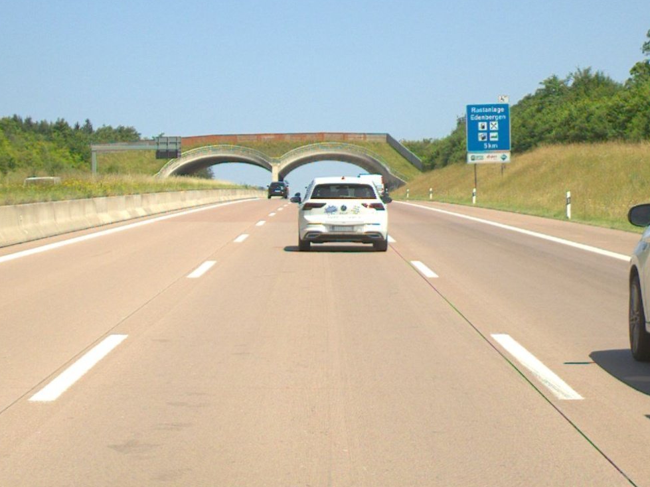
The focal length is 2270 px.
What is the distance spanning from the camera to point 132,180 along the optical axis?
75.9m

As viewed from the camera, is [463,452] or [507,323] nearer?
[463,452]

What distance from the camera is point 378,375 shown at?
16.7m

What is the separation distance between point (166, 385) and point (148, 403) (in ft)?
3.67

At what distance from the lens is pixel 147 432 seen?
13.1 meters

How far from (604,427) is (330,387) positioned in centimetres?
289

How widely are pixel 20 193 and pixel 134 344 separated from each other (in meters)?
29.7

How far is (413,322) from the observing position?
73.2ft

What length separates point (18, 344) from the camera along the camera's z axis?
63.8 feet

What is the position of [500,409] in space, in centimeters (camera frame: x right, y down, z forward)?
(111, 104, 1439)

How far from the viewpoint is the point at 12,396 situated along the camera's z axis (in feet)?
49.7

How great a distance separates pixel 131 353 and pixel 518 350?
323 cm

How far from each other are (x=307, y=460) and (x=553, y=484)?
1.47m

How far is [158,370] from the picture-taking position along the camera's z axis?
56.2ft

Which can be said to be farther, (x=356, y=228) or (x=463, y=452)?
(x=356, y=228)

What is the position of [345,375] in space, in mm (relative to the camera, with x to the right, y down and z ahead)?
(149, 965, 16711)

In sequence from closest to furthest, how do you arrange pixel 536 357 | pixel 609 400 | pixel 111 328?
pixel 609 400 → pixel 536 357 → pixel 111 328

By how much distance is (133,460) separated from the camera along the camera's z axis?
39.0ft

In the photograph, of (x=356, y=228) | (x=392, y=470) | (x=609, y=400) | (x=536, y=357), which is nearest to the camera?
(x=392, y=470)

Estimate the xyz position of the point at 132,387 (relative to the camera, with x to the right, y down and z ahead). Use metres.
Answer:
(-1.33, 0.99, 15.79)

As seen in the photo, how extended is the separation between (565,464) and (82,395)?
14.8 feet

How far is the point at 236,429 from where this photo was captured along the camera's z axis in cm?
1330
